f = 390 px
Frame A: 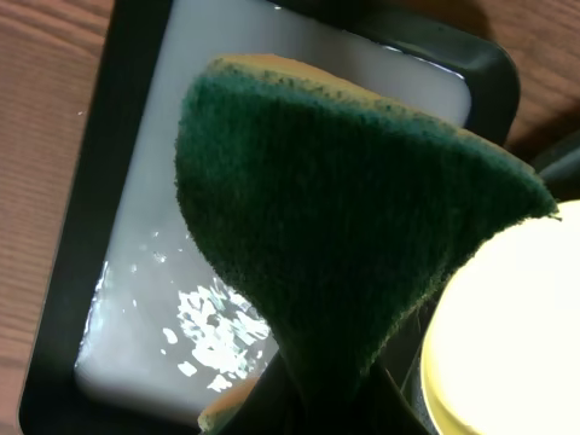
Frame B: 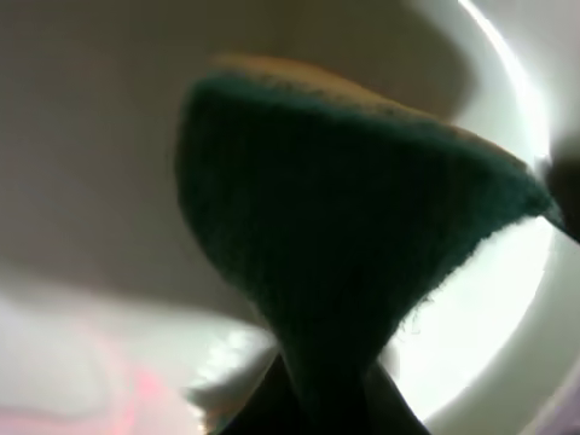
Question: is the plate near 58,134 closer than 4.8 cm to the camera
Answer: No

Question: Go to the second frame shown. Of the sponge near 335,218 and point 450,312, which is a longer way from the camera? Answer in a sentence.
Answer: It's point 450,312.

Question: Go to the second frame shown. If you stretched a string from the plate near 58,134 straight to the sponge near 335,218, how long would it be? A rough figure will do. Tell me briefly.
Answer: Approximately 5 cm.

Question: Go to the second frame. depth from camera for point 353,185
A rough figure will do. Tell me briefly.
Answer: Roughly 7 cm.

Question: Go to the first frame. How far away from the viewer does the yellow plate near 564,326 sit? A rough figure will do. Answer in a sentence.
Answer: Its depth is about 23 cm.

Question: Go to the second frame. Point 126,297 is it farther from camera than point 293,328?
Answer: Yes

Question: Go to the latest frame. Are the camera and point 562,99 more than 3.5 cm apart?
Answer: Yes

